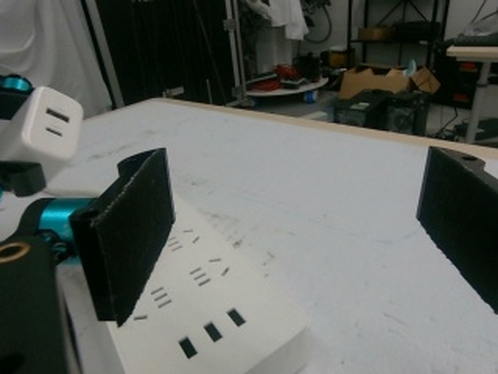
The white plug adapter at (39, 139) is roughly 4 cm across.
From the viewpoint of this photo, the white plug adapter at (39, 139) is 18 cm away.
